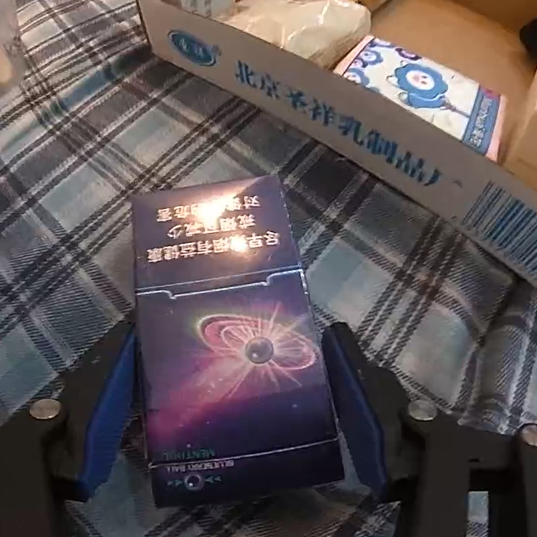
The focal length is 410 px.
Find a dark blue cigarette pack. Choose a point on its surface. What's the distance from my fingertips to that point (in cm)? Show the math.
Where the fingertips would meet: pixel (231, 338), depth ≈ 12.9 cm
Dark blue cigarette pack: pixel (238, 407), depth ≈ 9.5 cm
Forward = object depth - fingertip depth = 9.5 - 12.9 = -3.4 cm
Right of the fingertips ≈ 0.2 cm
Down from the fingertips ≈ 0.9 cm
Straight-line distance = √(forward² + right² + down²) = √((-3.4)² + 0.2² + 0.9²) = 3.5 cm
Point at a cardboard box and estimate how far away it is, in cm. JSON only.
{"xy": [468, 1], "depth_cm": 20.2}
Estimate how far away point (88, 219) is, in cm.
15.3
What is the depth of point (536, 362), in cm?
10.3
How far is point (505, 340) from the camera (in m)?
0.109
